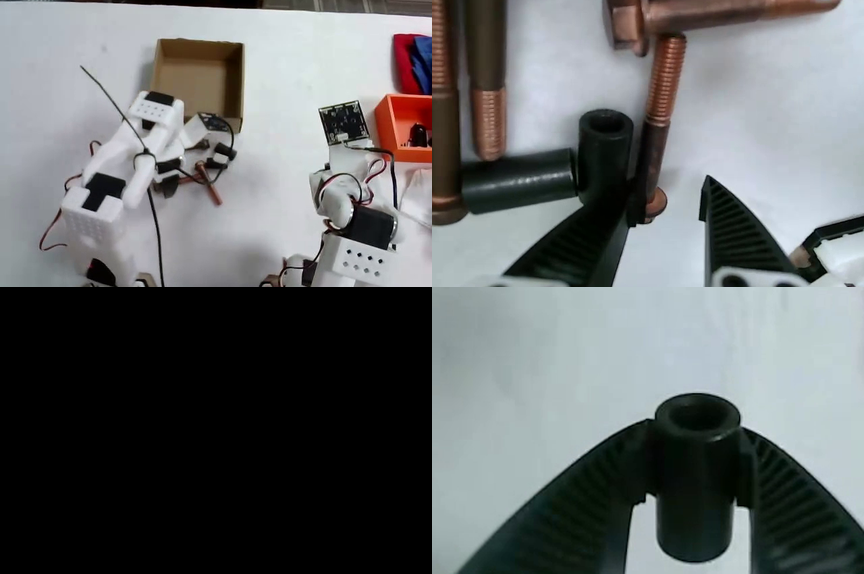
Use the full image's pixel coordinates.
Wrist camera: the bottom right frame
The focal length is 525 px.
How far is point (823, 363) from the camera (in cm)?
26.1
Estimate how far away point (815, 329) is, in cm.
26.2
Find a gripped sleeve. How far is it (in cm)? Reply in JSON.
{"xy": [697, 488], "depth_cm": 12.1}
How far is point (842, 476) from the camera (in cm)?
25.7
